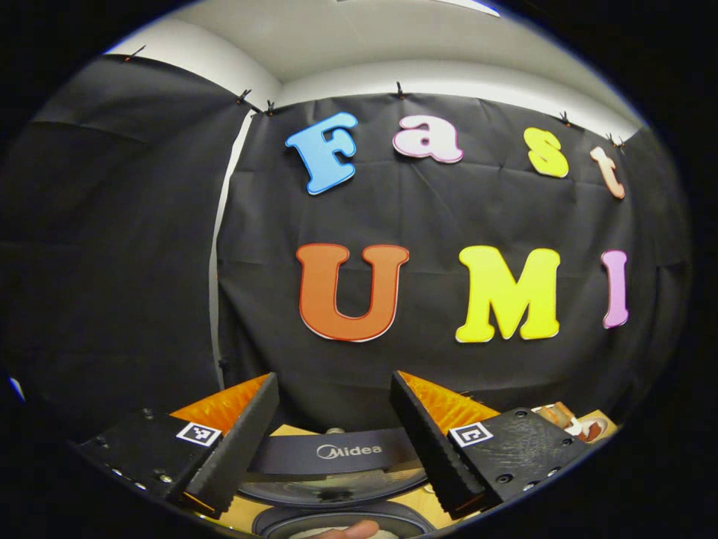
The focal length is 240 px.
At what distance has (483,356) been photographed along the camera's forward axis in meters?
0.536

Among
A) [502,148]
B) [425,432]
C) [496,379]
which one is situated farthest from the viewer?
[502,148]

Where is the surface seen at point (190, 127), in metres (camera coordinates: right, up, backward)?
(-0.541, 0.538, -0.497)

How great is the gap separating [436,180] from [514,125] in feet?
1.538

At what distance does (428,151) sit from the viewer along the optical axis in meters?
0.633

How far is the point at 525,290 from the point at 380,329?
42.0 centimetres

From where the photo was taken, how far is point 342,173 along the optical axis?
2.214ft

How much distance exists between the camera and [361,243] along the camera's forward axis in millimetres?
634

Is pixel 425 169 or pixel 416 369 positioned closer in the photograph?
pixel 416 369

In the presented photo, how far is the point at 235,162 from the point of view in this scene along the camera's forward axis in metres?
0.726

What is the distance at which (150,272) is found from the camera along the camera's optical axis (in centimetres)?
46.8

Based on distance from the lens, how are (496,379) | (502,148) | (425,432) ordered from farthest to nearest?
(502,148)
(496,379)
(425,432)

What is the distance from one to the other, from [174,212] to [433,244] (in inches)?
29.22

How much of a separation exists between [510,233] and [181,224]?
0.946 metres

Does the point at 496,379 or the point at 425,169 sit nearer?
the point at 496,379

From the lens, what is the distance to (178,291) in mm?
548

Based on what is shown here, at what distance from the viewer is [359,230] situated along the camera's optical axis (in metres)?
0.642

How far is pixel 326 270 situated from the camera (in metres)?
0.630

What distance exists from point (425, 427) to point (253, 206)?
775mm

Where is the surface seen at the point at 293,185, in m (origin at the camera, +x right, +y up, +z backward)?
(-0.205, 0.306, -0.697)

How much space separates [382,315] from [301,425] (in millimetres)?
490

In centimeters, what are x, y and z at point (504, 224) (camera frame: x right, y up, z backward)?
(41.1, 14.2, -57.2)

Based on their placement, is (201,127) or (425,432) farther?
(201,127)
